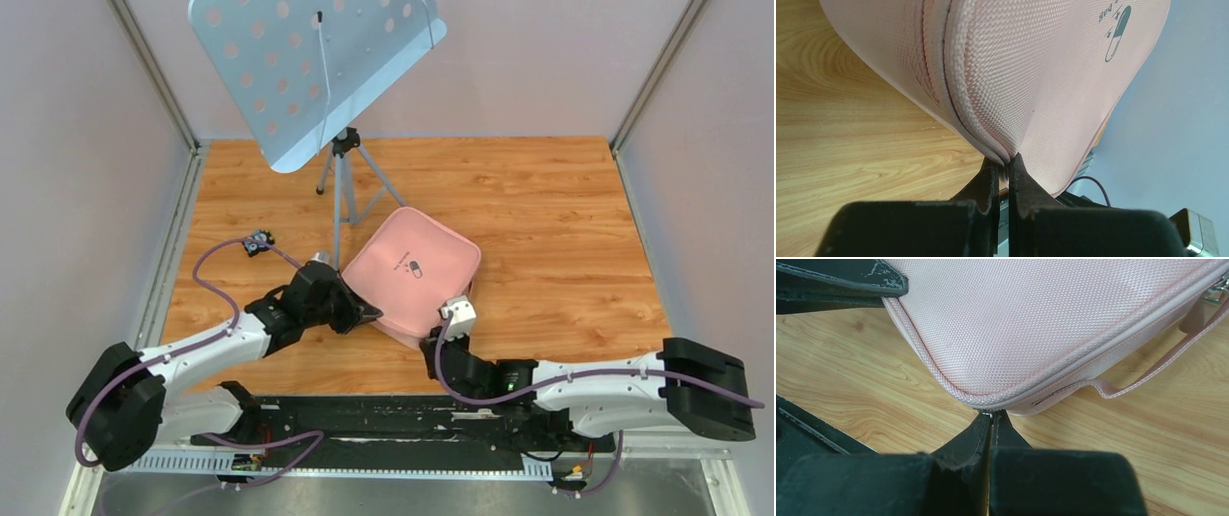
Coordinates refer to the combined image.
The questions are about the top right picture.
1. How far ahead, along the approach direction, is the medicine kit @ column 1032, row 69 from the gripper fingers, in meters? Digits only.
0.011
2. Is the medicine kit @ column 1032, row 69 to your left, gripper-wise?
nope
